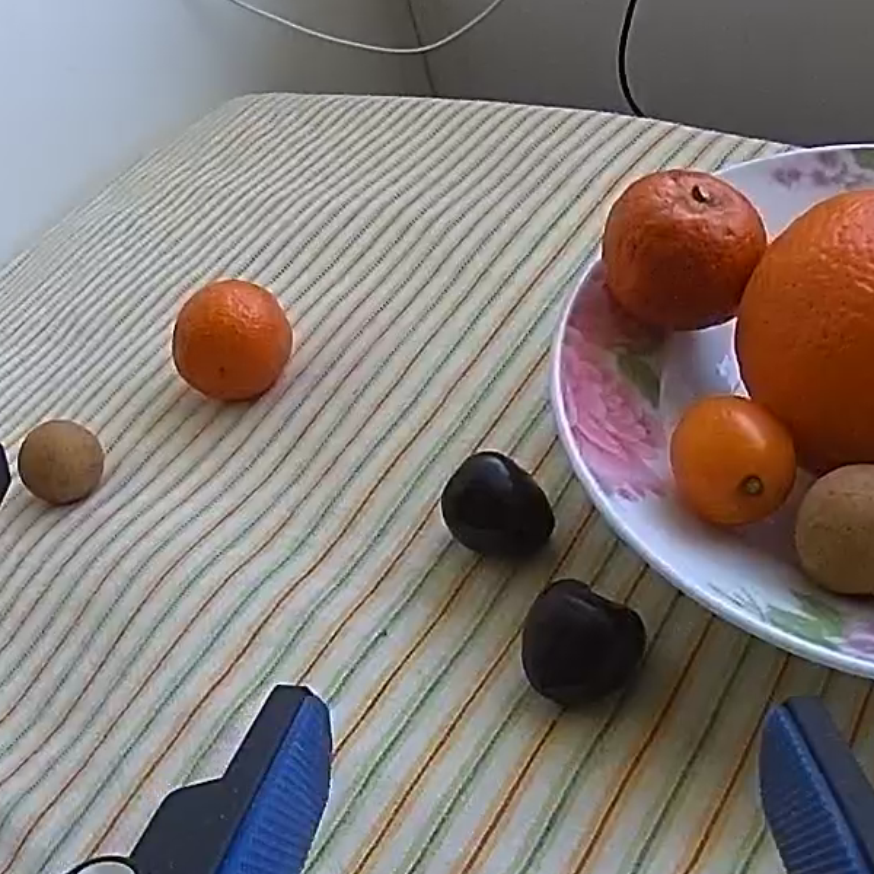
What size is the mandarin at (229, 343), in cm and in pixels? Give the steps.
Actual size ≈ 3.6 cm
Endpoints: (204, 395), (259, 285)
Size in the image = √((259 − 204)² + (395 − 285)²) = 123 px
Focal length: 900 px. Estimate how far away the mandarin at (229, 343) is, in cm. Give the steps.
Distance = focal length × actual size ÷ size in the image = 900 × 3.6 ÷ 123 = 26.3 cm
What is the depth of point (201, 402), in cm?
27.0
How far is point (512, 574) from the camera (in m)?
0.201
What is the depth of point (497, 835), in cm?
15.5
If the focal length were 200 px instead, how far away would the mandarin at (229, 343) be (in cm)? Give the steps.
Distance = focal length × actual size ÷ size in the image = 200 × 3.6 ÷ 123 = 5.9 cm
